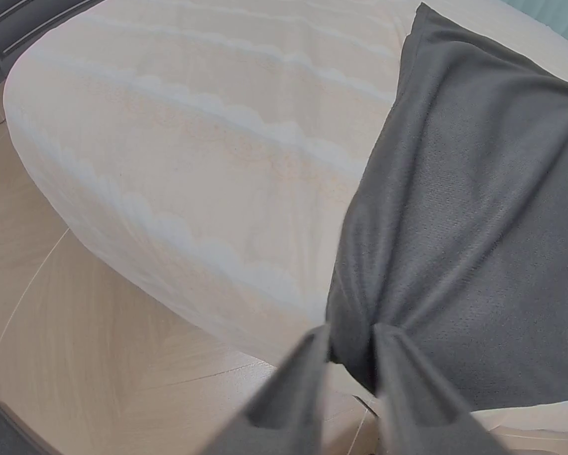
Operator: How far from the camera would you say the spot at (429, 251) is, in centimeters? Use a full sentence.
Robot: The distance from the camera to the spot at (429, 251) is 10.7 cm.
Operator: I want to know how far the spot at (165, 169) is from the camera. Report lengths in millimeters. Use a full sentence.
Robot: The spot at (165, 169) has a depth from the camera of 139 mm.
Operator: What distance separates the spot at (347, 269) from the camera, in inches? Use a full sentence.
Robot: Relative to the camera, the spot at (347, 269) sits at a depth of 4.2 in.
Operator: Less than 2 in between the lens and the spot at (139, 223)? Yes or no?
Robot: no
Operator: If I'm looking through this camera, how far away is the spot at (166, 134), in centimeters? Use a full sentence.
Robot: Measured from the camera, the spot at (166, 134) is 14.7 cm away.
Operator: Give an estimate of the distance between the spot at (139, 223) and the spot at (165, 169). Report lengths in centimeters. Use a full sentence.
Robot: From the spot at (139, 223) to the spot at (165, 169) it is 3.3 cm.
